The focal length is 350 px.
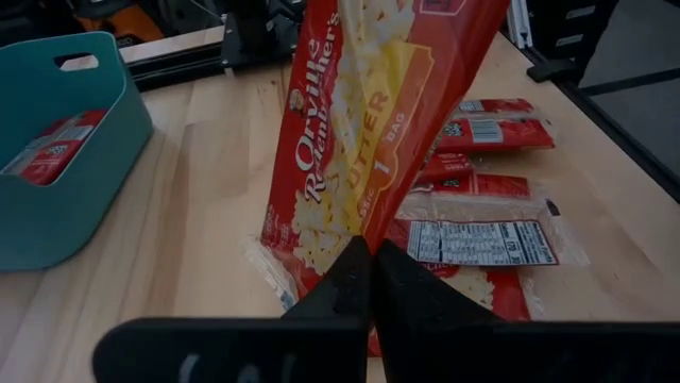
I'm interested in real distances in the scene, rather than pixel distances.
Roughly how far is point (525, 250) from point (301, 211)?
188 mm

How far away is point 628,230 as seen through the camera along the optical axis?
28.4 centimetres

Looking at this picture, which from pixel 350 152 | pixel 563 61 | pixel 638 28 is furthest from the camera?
pixel 638 28

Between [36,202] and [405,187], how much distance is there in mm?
345

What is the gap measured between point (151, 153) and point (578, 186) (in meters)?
0.48

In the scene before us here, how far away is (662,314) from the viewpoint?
24.1 centimetres

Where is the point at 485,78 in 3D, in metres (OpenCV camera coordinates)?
(0.186, -0.152, 0.447)

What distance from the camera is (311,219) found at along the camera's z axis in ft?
0.47

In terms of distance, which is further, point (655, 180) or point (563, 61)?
point (563, 61)

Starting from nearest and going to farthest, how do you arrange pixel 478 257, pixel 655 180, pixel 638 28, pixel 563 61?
pixel 478 257 → pixel 655 180 → pixel 563 61 → pixel 638 28

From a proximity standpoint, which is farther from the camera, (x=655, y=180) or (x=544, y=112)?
(x=544, y=112)

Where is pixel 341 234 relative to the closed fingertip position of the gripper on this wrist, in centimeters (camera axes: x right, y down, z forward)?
(-1.0, -0.4, 1.7)

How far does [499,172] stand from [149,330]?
354 millimetres

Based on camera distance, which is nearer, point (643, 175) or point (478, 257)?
point (478, 257)

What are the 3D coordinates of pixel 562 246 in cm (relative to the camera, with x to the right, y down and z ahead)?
(17.8, 4.2, 27.6)

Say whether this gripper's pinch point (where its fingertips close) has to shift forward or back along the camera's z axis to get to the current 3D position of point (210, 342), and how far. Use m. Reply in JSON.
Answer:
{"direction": "back", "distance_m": 0.075}

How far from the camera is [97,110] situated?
18.20 inches

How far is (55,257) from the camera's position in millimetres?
332

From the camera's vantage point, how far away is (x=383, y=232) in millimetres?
103

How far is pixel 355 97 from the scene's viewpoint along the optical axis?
11.5 centimetres

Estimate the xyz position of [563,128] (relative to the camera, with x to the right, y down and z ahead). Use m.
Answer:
(0.241, -0.072, 0.371)

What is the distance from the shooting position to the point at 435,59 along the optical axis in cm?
9.0

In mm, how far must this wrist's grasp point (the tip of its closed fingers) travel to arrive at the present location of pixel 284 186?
66

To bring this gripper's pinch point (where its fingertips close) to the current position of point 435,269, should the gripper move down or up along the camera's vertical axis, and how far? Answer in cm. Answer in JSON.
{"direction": "down", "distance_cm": 3.9}

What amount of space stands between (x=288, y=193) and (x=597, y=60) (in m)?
2.39

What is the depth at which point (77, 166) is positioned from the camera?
0.33 meters

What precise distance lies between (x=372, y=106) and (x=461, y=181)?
233 mm
